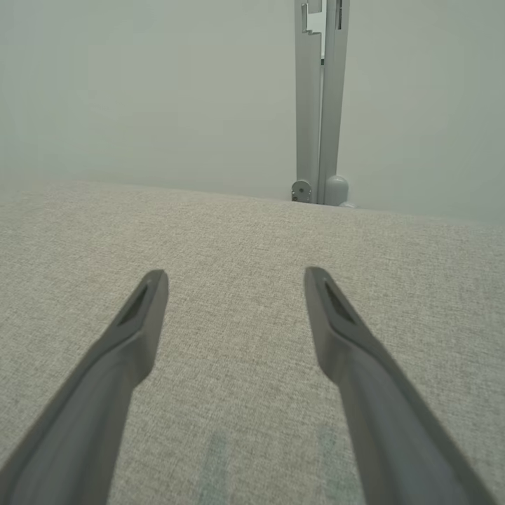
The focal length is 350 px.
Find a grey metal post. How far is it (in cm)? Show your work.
Location: (320, 105)
Opposite edges: (295, 102), (342, 102)
Size in the image = 342 - 295 = 47 px
True size: about 7.1 cm
Depth = focal length * true size / size in the image = 350 * 7.1 / 47 = 52.9 cm
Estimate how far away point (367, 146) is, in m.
0.56
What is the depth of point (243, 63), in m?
0.54
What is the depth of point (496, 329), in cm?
18.4
